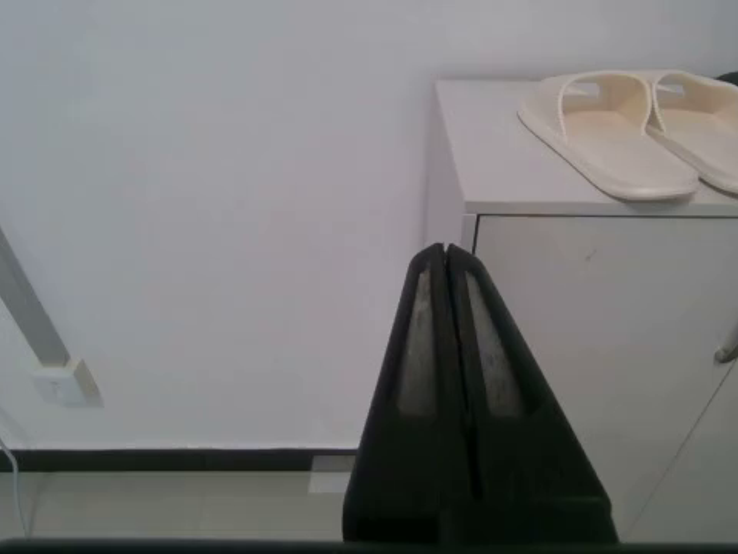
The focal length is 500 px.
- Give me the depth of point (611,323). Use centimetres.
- Approx. 32.7 centimetres
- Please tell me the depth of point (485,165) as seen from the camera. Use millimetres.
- Approx. 304 millimetres
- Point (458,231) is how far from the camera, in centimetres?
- Approx. 28.8 centimetres
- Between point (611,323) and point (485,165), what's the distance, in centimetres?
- Approx. 13.8 centimetres
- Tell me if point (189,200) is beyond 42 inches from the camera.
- No
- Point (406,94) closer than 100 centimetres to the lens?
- Yes
